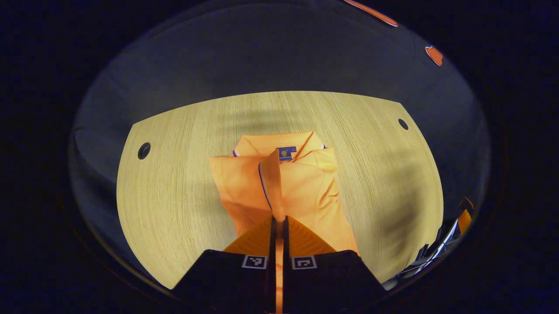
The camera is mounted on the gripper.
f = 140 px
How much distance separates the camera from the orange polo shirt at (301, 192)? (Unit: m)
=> 0.232 m
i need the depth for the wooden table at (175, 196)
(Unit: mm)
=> 227 mm
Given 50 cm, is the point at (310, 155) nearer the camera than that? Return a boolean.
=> True
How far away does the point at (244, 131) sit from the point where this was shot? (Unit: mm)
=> 308 mm
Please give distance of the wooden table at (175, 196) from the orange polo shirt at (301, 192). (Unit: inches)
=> 10.3 in
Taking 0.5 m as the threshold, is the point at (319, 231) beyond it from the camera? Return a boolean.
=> False
